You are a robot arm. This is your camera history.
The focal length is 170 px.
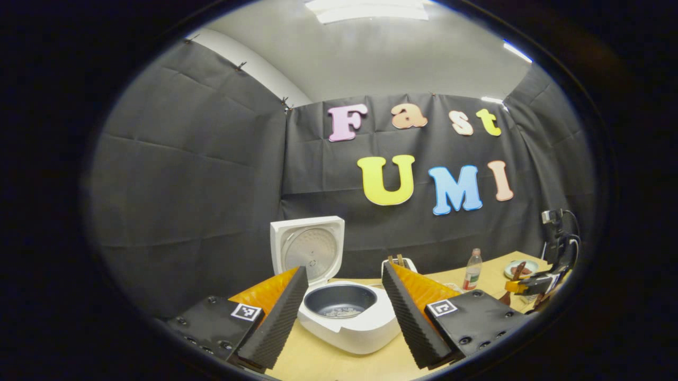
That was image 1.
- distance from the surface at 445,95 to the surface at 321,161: 46.8 inches
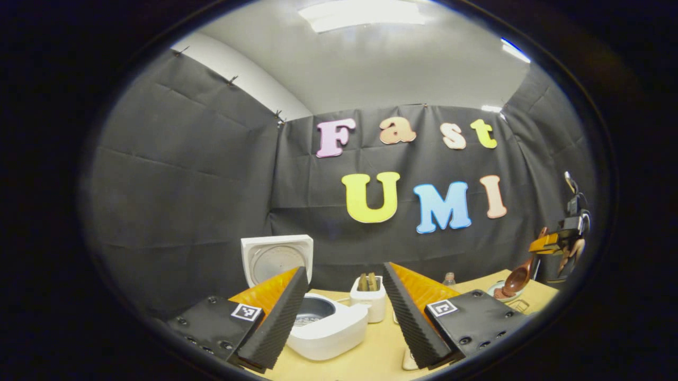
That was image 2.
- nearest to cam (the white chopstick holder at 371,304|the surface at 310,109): the white chopstick holder at 371,304
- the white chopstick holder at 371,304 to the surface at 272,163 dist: 48.6 inches
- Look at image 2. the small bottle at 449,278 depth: 16.0 inches
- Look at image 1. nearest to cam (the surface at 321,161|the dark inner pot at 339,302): the dark inner pot at 339,302
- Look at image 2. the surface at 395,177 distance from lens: 38.0 inches
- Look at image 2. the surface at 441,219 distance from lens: 32.1 inches
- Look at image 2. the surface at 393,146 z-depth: 40.7 inches
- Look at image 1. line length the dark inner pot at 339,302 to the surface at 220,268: 22.5 inches
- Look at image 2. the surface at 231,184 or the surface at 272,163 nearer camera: the surface at 231,184
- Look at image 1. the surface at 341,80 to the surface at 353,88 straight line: 11.9 inches
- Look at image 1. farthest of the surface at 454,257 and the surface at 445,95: the surface at 445,95
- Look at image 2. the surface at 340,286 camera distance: 34.9 inches
